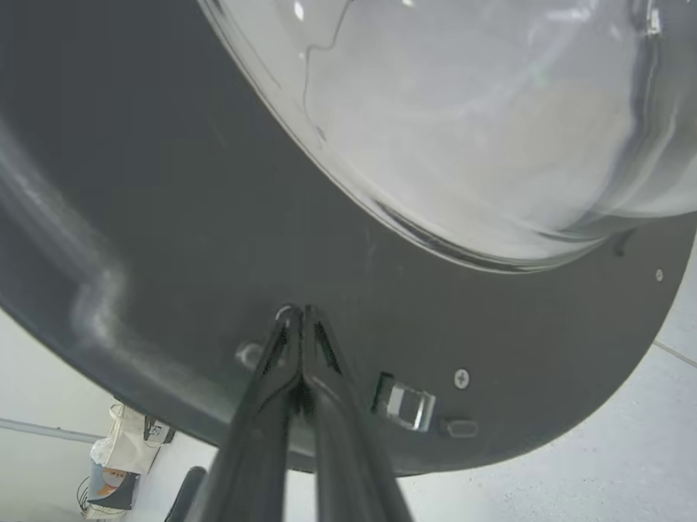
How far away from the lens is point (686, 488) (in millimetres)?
410

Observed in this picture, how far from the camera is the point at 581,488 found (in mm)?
475

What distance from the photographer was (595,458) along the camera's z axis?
481mm

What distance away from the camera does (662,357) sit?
0.485 m

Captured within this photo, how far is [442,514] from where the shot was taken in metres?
0.570

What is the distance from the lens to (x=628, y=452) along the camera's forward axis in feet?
1.513

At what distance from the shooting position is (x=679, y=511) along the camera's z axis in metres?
0.405

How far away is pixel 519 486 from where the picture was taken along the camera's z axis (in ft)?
1.719

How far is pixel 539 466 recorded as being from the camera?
1.707 ft
